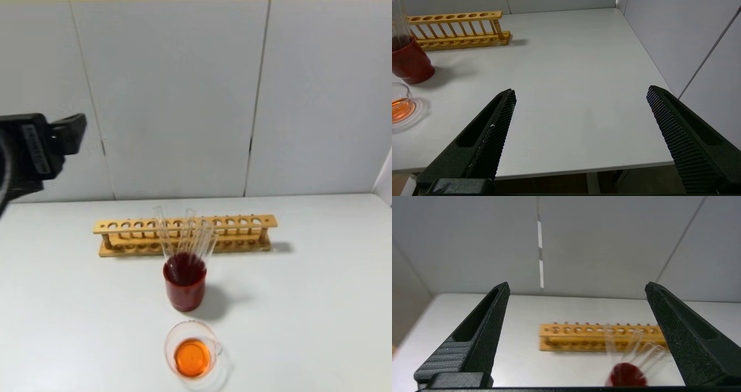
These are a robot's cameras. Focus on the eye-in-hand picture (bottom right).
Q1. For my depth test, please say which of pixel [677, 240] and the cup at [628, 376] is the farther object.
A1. Pixel [677, 240] is more distant.

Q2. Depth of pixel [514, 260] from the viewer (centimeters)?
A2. Around 56.5 cm.

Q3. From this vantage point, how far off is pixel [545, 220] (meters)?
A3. About 0.477 m.

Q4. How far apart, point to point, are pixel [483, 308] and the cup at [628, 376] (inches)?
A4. Somewhere around 16.4 in.

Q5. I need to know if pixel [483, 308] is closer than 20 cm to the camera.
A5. yep

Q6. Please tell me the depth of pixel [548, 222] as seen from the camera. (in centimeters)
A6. 48.0 cm.

